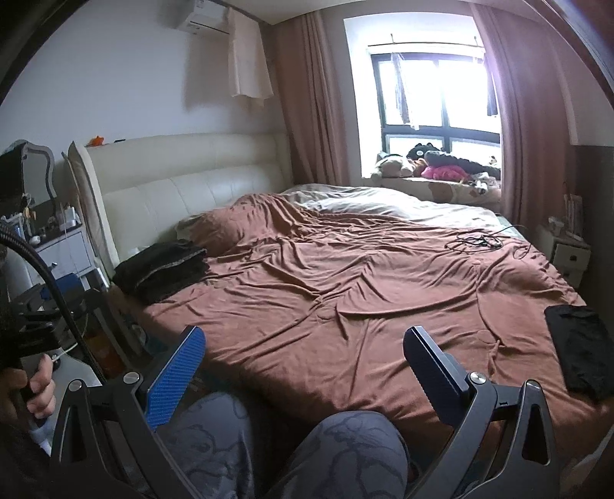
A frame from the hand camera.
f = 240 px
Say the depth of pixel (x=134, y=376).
~65 millimeters

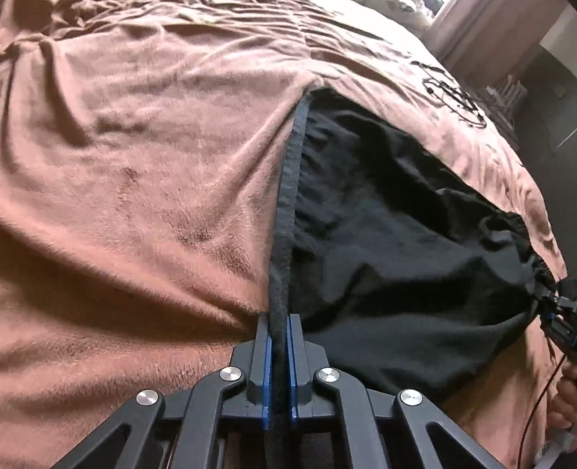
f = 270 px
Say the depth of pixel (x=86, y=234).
~112 millimeters

